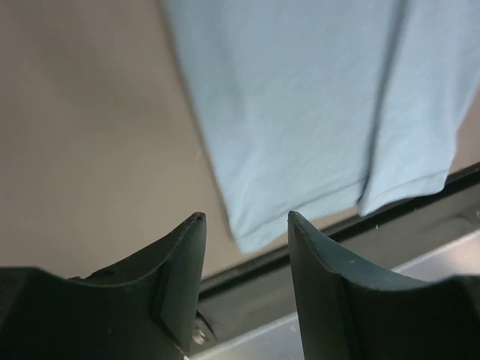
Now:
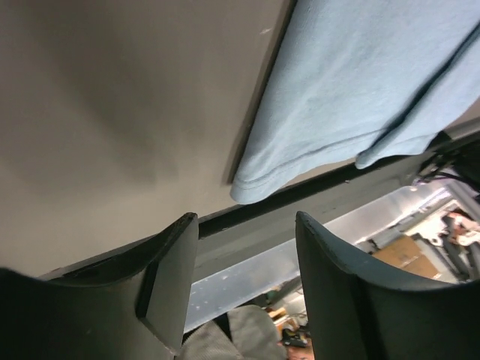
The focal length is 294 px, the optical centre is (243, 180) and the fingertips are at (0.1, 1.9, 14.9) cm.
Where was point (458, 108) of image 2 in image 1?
[439, 146]
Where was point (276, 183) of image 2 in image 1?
[267, 235]
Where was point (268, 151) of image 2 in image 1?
[244, 213]
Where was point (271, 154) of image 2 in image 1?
[248, 215]
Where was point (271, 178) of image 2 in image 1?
[260, 232]
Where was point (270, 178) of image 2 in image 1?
[259, 231]
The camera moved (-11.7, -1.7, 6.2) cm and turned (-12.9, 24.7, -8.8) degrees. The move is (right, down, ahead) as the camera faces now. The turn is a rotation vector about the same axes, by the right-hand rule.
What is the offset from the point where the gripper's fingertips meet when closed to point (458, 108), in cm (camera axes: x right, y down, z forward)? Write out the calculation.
Same point in image 1: (439, 146)
Lens distortion: small
Corrected for the turn = (439, 146) rotated by (12.9, -24.7, 8.8) degrees = (301, 105)
Disparity in x = 301 - 458 = -157 px
Pixels from centre = 301 - 243 = 58 px
Depth = (focal length · move right - pixels from centre · move ahead) / disparity = (294 · (-11.7) - 58 · 6.2) / (-157) = (-3439.8 - 359.6) / (-157) = -3799.4 / (-157) = 24.2 cm
Right of the camera ≈ 18.0 cm
Down from the camera ≈ -6.0 cm
Offset = (right, down, depth) - fingertips = (18.0, -6.0, 24.2) - (0.1, 1.9, 14.9) = (17.9, -7.9, 9.3) cm
Between the fingers? no
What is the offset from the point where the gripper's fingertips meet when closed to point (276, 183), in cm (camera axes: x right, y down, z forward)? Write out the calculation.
Same point in image 1: (267, 235)
Lens distortion: small
Corrected for the turn = (267, 235) rotated by (12.9, -24.7, 8.8) degrees = (132, 162)
Disparity in x = 132 - 276 = -144 px
Pixels from centre = 132 - 243 = -111 px
Depth = (focal length · move right - pixels from centre · move ahead) / disparity = (294 · (-11.7) - (-111) · 6.2) / (-144) = (-3439.8 - (-688.2)) / (-144) = -2751.6 / (-144) = 19.1 cm
Right of the camera = (x - centre x) · depth / focal length = (276 - 243) · 19.1 / 294 = 2.1 cm
Down from the camera = (y - centre y) · depth / focal length = (183 - 180) · 19.1 / 294 = 0.2 cm
Offset = (right, down, depth) - fingertips = (2.1, 0.2, 19.1) - (0.1, 1.9, 14.9) = (2.0, -1.7, 4.2) cm
Between the fingers? no
